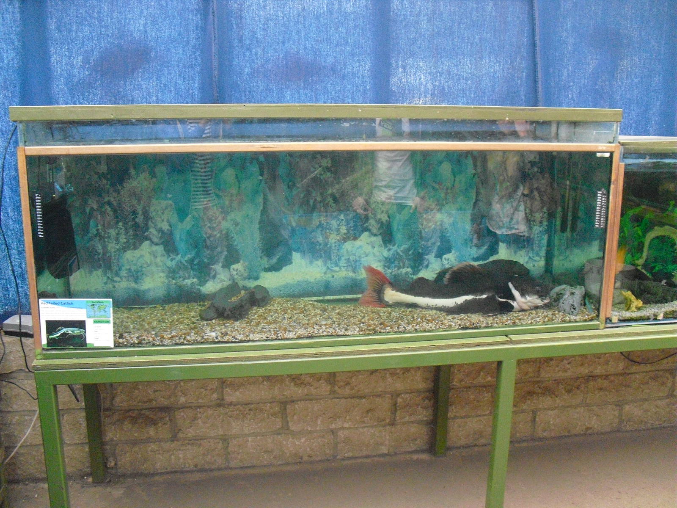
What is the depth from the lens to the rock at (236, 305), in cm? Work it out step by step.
Edges: (201, 319), (264, 286)
Real span across the line of sight: about 24.2 cm
Span in pixels = sqrt((264 - 201)^2 + (319 - 286)^2) = 71 px
Focal length: about 700 px
Distance = focal length * real span / span in pixels = 700 * 24.2 / 71 = 238.6 cm
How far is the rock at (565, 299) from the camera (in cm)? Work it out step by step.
Edges: (549, 296), (584, 296)
Real span across the line of sight: about 12.4 cm
Span in pixels = 584 - 549 = 35 px
Distance = focal length * real span / span in pixels = 700 * 12.4 / 35 = 248.0 cm
